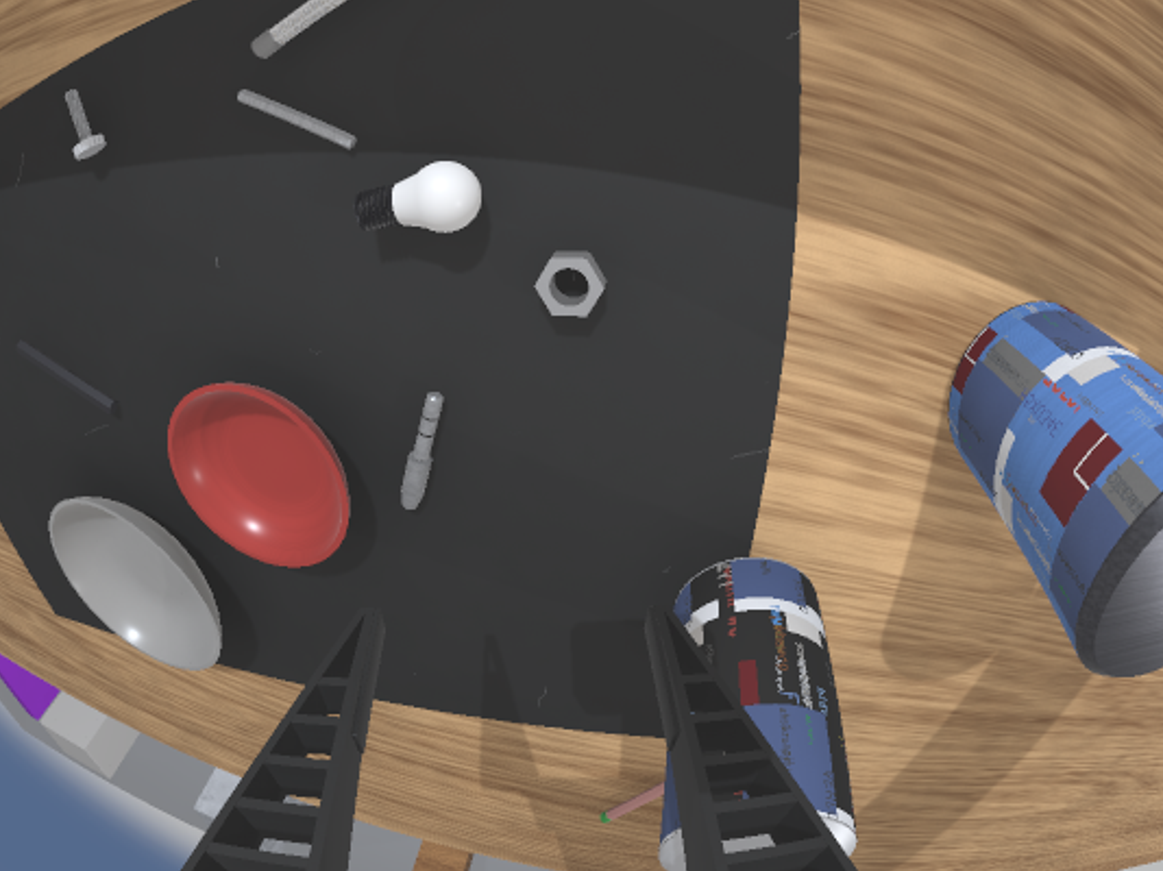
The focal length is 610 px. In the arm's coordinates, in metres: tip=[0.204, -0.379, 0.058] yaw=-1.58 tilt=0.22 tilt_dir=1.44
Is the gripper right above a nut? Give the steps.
Nut: at (567, 301)
Going straight down, the gripper lands at: (569, 429)
Error right in the picture ≈ -0.001 m
Error up in the picture ≈ 0.051 m
Picture right, in the arm's axes = (cos(yaw), sin(yaw)) = (cos(-1.58), sin(-1.58)) = (-0.009, -1.000)
Picture up, in the arm's axes = (-sin(yaw), cos(yaw)) = (1.000, -0.009)
Move = error right * picture right + error up * picture up = -0.001 * (-0.009, -1.000) + 0.051 * (1.000, -0.009) = (0.051, 0.001) m
Goal = tip + move = (0.204, -0.379) + (0.051, 0.001) = (0.255, -0.378) m
Distance to move = sqrt(0.051^2 + 0.001^2) = 0.051 m
Lined up (within 0.02 m)? 0.051 >= 0.02, so no
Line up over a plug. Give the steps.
Plug: at (421, 454)
Going straight down, the gripper lands at: (569, 429)
Error right in the picture ≈ -0.056 m
Error up in the picture ≈ -0.013 m
Picture right, in the arm's axes = (cos(yaw), sin(yaw)) = (cos(-1.58), sin(-1.58)) = (-0.009, -1.000)
Picture up, in the arm's axes = (-sin(yaw), cos(yaw)) = (1.000, -0.009)
Move = error right * picture right + error up * picture up = -0.056 * (-0.009, -1.000) + (-0.013) * (1.000, -0.009) = (-0.012, 0.056) m
Goal = tip + move = (0.204, -0.379) + (-0.012, 0.056) = (0.192, -0.323) m
Distance to move = sqrt((-0.012)^2 + 0.056^2) = 0.057 m
Lined up before moving (within 0.02 m)? 0.057 >= 0.02, so no
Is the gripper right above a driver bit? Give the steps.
Driver bit: at (297, 118)
Going straight down, the gripper lands at: (569, 429)
Error right in the picture ≈ -0.094 m
Error up in the picture ≈ 0.116 m
Picture right, in the arm's axes = (cos(yaw), sin(yaw)) = (cos(-1.58), sin(-1.58)) = (-0.009, -1.000)
Picture up, in the arm's axes = (-sin(yaw), cos(yaw)) = (1.000, -0.009)
Move = error right * picture right + error up * picture up = -0.094 * (-0.009, -1.000) + 0.116 * (1.000, -0.009) = (0.117, 0.093) m
Goal = tip + move = (0.204, -0.379) + (0.117, 0.093) = (0.321, -0.286) m
Distance to move = sqrt(0.117^2 + 0.093^2) = 0.149 m
Lined up (within 0.02 m)? 0.149 >= 0.02, so no
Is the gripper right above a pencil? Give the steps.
Pencil: at (314, 11)
Going straight down, the gripper lands at: (569, 429)
Error right in the picture ≈ -0.084 m
Error up in the picture ≈ 0.153 m
Picture right, in the arm's axes = (cos(yaw), sin(yaw)) = (cos(-1.58), sin(-1.58)) = (-0.009, -1.000)
Picture up, in the arm's axes = (-sin(yaw), cos(yaw)) = (1.000, -0.009)
Move = error right * picture right + error up * picture up = -0.084 * (-0.009, -1.000) + 0.153 * (1.000, -0.009) = (0.154, 0.083) m
Goal = tip + move = (0.204, -0.379) + (0.154, 0.083) = (0.358, -0.296) m
Distance to move = sqrt(0.154^2 + 0.083^2) = 0.175 m
Lined up (within 0.02 m)? 0.175 >= 0.02, so no
